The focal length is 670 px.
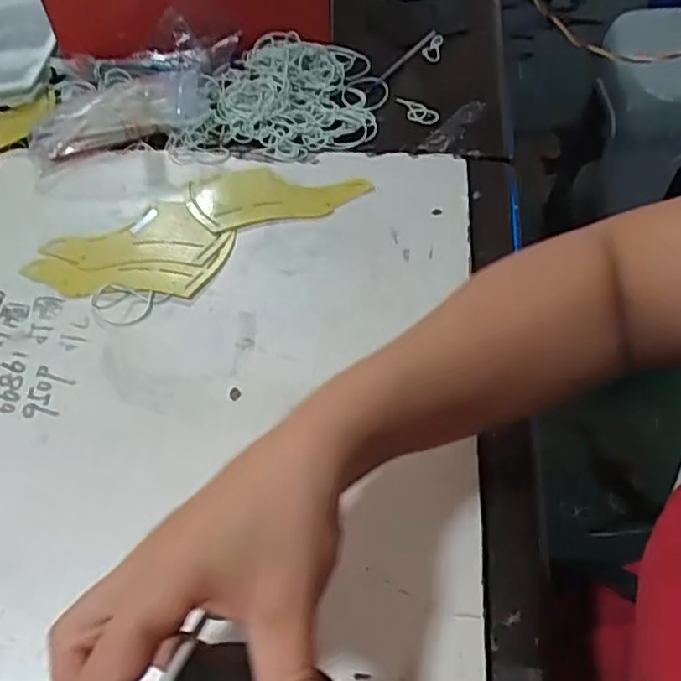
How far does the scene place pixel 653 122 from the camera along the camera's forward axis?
1100 millimetres

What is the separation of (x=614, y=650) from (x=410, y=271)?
277mm

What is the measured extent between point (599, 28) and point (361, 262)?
75.40 inches

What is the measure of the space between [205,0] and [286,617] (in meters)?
0.61

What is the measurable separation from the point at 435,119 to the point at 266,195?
0.18 meters

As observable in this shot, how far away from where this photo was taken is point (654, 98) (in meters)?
1.07

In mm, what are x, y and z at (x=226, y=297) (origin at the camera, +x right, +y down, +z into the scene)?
(-81, -31, 475)

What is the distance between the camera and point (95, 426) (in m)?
0.42

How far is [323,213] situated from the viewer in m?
0.53

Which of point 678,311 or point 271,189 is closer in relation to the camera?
point 678,311

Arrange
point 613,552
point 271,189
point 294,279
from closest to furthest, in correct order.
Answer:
point 294,279
point 271,189
point 613,552

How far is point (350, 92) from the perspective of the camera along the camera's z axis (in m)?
0.63

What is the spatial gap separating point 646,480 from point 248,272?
3.135 ft

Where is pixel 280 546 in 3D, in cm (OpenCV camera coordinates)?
(-2.2, 7.7, 24.9)

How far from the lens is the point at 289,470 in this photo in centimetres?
26.2

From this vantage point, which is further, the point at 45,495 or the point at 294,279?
the point at 294,279

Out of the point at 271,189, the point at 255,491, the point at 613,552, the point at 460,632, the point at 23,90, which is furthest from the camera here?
the point at 613,552

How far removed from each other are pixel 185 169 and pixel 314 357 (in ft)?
0.79

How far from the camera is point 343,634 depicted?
33.5 centimetres

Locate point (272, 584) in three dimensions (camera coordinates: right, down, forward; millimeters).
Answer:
(-25, 89, 245)

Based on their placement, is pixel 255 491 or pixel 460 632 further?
pixel 460 632

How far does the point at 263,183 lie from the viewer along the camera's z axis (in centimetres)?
54.4

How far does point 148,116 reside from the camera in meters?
0.57
